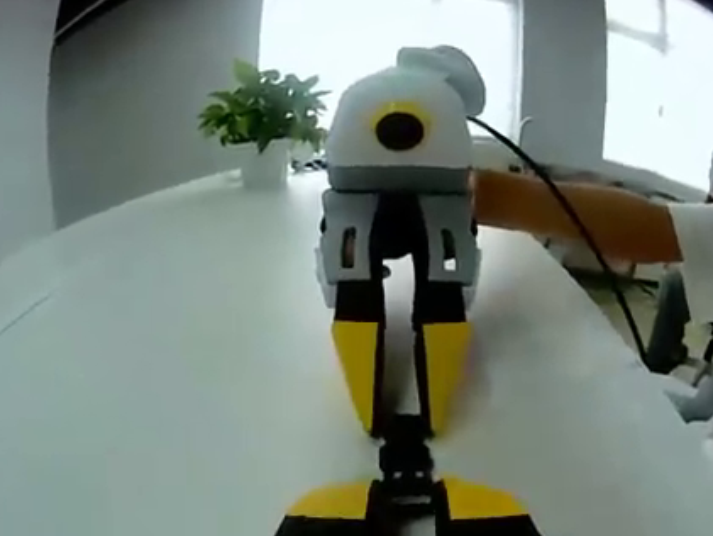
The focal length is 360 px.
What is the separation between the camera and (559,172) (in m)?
2.013

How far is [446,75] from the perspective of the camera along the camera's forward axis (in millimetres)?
173

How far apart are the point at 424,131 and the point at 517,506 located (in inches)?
6.23

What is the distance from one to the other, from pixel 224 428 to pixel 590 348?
0.216m

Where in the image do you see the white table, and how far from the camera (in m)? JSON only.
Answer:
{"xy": [126, 397], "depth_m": 0.160}

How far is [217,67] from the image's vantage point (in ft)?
6.988

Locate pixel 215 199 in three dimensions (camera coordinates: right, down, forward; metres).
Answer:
(-0.319, -0.161, 0.764)

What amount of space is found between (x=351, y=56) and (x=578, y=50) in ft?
4.986

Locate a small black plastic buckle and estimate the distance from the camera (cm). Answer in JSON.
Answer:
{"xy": [407, 458], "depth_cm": 12.4}

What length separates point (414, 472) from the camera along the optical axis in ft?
0.387

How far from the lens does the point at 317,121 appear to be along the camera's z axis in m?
0.954

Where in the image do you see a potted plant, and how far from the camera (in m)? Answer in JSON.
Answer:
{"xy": [266, 119], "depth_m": 0.875}

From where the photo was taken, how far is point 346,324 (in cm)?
16.2

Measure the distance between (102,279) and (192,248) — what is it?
0.392 feet

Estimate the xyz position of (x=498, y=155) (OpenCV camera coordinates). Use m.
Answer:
(0.884, -0.744, 2.097)

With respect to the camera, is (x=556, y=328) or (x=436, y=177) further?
(x=556, y=328)

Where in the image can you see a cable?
(593, 246)

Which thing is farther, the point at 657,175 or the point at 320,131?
the point at 657,175

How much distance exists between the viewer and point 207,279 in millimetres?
314

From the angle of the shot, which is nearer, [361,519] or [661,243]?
[361,519]

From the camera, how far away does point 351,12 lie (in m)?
1.993
